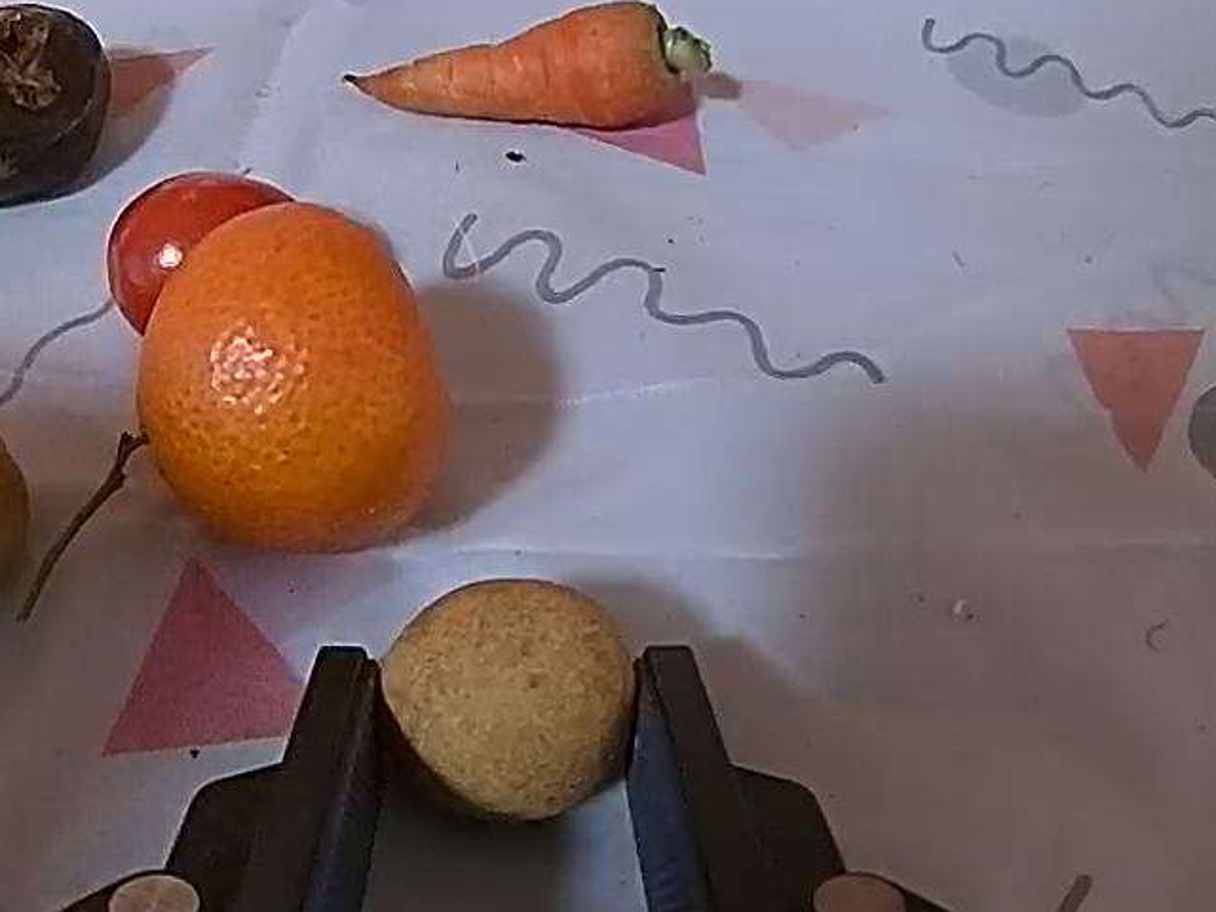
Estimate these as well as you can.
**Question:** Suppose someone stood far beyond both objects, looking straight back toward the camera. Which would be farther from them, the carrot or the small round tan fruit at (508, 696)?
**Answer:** the small round tan fruit

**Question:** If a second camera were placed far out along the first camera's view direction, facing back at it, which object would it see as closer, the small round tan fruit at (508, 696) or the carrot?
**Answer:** the carrot

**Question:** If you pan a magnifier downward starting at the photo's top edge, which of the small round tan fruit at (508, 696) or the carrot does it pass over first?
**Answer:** the carrot

